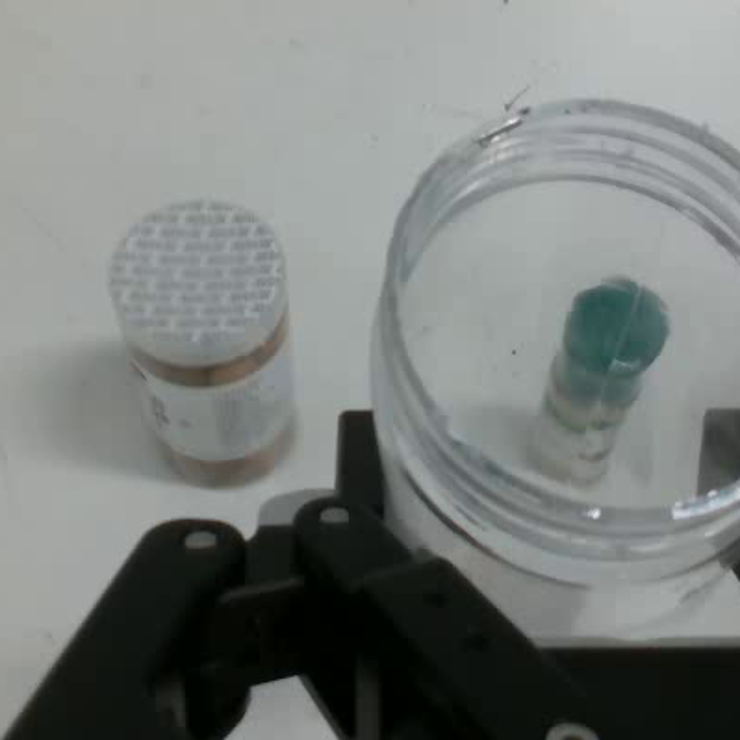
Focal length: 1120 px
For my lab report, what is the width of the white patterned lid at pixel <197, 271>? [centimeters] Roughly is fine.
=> 6 centimeters
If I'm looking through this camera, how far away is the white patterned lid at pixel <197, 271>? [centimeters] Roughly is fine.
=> 40 centimeters
